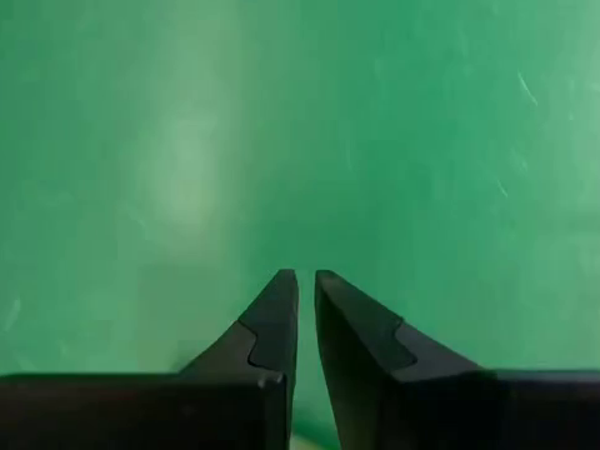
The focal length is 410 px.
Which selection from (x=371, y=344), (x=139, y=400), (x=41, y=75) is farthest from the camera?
(x=41, y=75)

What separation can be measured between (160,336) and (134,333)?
0.015 metres

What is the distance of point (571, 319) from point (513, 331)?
3.8 centimetres

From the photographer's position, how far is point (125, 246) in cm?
22.3

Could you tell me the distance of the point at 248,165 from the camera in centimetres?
22.8

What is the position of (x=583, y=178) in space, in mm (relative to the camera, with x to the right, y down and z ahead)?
(170, -28, 250)

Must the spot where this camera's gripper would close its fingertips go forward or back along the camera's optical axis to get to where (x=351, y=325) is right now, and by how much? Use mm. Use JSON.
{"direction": "back", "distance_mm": 36}

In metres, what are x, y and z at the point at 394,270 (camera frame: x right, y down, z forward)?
(0.055, 0.027, 0.241)

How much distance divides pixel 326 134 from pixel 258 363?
7.39 inches

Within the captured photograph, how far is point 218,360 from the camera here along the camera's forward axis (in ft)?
0.196

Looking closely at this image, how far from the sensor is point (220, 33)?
22.2 centimetres

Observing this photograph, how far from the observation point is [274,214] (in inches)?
9.11

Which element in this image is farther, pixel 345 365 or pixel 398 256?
pixel 398 256

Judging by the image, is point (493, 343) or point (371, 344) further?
point (493, 343)

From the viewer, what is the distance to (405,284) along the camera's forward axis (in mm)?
242

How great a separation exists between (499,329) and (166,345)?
0.199m

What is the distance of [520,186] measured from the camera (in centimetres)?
24.6

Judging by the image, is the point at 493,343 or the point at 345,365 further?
the point at 493,343

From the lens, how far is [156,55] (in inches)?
8.62

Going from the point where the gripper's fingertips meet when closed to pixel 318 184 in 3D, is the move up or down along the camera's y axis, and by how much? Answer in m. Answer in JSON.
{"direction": "up", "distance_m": 0.042}

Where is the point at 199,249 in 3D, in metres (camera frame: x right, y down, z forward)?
(-0.058, 0.014, 0.228)

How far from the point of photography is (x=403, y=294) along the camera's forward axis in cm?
24.2

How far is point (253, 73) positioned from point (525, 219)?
182 millimetres

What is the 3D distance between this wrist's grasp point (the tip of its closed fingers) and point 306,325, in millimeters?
134

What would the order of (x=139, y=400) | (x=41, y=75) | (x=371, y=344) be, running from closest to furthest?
1. (x=139, y=400)
2. (x=371, y=344)
3. (x=41, y=75)

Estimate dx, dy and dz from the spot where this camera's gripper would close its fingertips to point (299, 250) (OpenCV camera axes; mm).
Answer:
(-5, -4, 125)

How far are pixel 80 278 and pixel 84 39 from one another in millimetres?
133
